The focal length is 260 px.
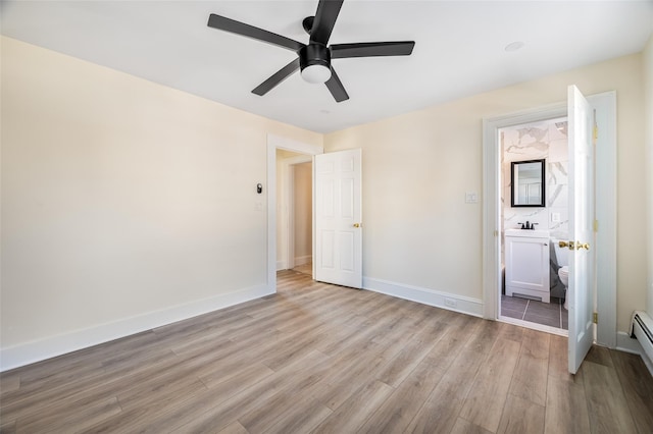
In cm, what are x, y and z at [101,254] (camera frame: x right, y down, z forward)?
(-206, 34, 236)

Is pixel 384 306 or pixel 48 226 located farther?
pixel 384 306

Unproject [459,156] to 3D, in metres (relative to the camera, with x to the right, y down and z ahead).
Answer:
(1.57, -0.72, 3.03)

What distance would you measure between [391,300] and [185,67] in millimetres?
3479

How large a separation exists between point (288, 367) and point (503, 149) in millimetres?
4280

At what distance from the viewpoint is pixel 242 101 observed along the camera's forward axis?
308 cm

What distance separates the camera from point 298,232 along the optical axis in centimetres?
575

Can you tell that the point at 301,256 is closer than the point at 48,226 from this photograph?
No

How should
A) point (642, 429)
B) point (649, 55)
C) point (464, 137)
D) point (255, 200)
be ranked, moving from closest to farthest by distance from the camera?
point (642, 429) → point (649, 55) → point (464, 137) → point (255, 200)

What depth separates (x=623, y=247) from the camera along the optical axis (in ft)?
7.14

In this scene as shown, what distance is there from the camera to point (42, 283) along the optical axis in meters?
2.09

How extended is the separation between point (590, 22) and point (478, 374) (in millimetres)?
2617

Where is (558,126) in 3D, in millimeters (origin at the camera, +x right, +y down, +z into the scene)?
(3217, -1251, 3562)

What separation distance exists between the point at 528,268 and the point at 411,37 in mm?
3308

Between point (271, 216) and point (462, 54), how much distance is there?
2812 mm

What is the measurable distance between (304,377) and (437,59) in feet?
9.13

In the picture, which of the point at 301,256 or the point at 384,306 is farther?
the point at 301,256

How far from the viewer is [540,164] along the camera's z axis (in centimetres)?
370

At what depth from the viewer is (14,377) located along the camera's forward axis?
6.10 ft

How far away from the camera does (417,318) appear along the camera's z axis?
285 centimetres

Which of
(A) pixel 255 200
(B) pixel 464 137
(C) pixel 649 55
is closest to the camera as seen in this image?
(C) pixel 649 55

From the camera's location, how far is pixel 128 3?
1.65 metres

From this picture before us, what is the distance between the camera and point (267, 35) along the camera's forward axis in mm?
1520
